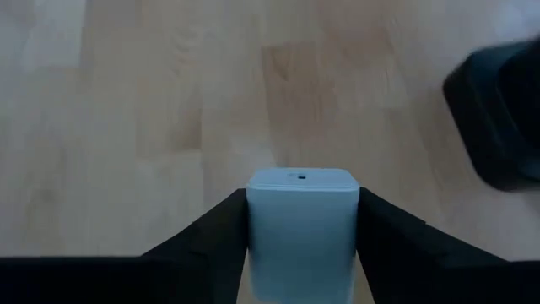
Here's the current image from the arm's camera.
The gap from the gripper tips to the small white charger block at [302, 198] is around 27 mm.
